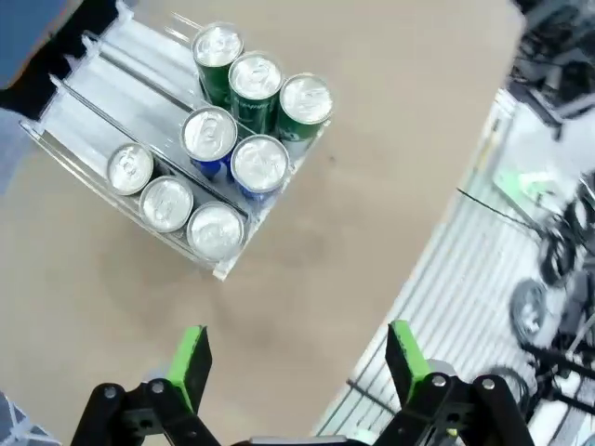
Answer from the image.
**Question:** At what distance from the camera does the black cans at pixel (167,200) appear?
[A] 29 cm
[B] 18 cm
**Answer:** A

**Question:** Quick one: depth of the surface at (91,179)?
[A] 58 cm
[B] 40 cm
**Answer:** B

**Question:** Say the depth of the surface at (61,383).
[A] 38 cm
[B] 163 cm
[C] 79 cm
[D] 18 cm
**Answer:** A

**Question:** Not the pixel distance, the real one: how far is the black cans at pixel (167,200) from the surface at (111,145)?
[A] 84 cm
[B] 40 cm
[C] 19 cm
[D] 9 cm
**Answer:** C

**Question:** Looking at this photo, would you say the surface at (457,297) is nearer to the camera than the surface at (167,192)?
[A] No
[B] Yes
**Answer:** A

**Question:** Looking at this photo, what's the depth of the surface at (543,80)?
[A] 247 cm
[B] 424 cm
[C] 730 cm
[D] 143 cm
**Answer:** D

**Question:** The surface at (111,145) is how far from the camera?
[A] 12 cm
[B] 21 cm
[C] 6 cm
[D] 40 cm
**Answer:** D

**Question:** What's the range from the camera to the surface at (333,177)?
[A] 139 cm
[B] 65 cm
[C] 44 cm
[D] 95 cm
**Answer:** C

